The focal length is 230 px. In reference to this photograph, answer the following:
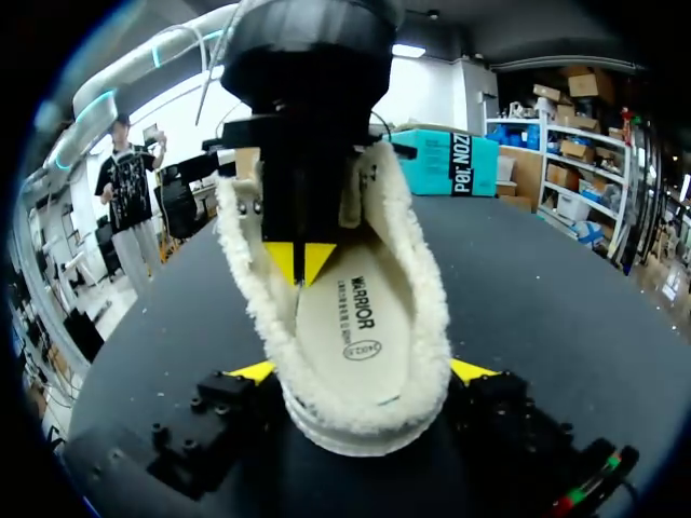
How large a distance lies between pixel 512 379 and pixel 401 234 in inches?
3.02

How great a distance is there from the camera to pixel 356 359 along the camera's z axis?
0.09 meters

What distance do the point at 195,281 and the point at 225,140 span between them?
0.18 m

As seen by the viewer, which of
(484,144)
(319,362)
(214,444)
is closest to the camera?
(214,444)

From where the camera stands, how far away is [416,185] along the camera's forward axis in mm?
447

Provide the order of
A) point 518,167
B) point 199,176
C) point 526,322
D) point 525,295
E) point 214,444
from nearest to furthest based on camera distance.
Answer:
point 214,444
point 526,322
point 525,295
point 518,167
point 199,176

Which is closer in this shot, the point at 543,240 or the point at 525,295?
the point at 525,295

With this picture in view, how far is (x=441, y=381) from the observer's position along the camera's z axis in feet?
0.20

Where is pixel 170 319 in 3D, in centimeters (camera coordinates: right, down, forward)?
(-17.4, 4.0, 15.0)

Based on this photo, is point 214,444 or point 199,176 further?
point 199,176

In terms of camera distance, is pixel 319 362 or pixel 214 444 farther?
pixel 319 362

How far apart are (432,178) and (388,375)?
1.490 ft

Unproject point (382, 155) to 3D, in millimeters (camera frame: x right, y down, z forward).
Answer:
(12, -64, 109)

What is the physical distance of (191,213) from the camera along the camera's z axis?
6.087 feet

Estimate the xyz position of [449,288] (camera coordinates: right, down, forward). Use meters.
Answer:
(0.071, 0.010, 0.170)

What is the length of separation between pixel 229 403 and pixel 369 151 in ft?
0.45

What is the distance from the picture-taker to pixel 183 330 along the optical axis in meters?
0.14

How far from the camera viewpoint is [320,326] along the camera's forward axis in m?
0.11

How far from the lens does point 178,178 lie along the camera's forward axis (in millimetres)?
1673

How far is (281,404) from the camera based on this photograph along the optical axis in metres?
0.08

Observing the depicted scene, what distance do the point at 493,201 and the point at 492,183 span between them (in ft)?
0.18

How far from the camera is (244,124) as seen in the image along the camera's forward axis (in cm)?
9.2

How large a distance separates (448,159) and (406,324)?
0.45 m
